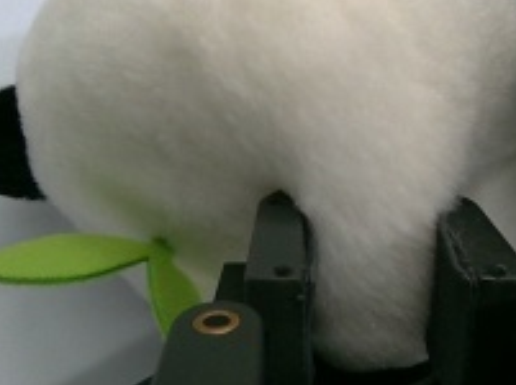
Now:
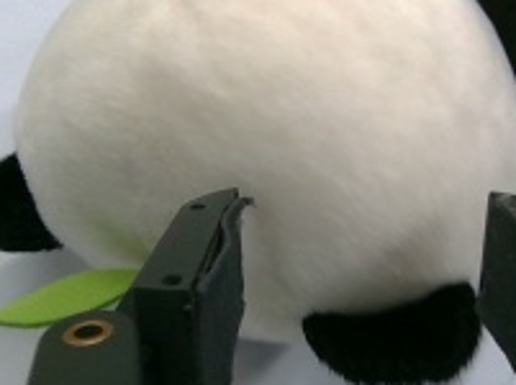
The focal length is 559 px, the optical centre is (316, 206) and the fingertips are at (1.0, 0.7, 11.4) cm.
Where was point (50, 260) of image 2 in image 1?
[29, 210]
